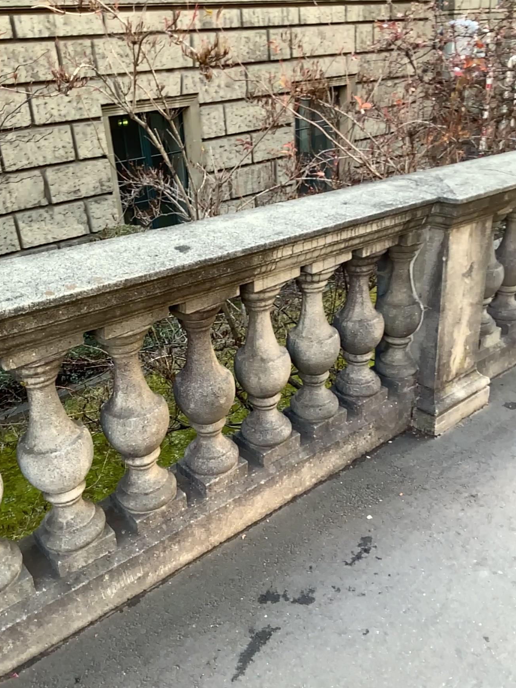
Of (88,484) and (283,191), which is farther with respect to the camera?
(283,191)

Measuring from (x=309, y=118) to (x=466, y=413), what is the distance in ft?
5.00

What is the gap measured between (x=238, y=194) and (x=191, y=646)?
1841 millimetres

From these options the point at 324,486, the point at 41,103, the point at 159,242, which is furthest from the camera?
the point at 324,486

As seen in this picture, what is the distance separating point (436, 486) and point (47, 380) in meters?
1.51

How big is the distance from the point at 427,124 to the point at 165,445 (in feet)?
6.62

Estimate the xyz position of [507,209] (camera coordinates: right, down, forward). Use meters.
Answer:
(1.04, -0.56, 2.60)

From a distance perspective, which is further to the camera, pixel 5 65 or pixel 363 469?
pixel 363 469

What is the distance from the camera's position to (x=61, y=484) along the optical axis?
169 cm

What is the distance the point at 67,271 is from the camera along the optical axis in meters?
1.50

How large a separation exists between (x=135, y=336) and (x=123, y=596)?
0.81m

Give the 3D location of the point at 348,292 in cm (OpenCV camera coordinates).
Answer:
(35, -20, 239)

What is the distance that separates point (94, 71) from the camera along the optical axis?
215 cm

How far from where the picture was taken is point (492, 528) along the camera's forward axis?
2.18 m

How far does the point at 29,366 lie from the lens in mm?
1589

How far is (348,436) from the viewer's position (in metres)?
2.47

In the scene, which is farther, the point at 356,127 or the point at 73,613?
the point at 356,127

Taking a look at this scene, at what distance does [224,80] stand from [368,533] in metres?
1.92

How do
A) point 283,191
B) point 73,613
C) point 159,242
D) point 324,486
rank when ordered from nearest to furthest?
point 159,242
point 73,613
point 324,486
point 283,191

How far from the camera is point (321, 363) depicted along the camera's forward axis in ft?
7.61

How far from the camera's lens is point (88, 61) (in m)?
2.13

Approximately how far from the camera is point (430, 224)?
2321 mm

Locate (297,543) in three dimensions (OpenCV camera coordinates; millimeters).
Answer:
(135, 675, 2132)
